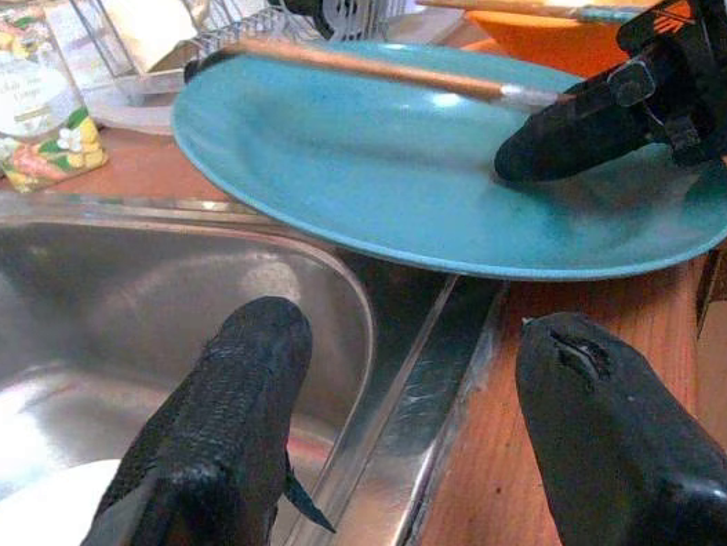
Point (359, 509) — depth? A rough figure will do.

150 millimeters.

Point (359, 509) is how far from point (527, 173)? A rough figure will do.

163 millimeters.

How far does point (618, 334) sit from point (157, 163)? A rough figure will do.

357 millimeters.

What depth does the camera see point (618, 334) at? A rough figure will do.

194 millimeters.

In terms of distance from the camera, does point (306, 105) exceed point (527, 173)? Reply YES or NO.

YES.

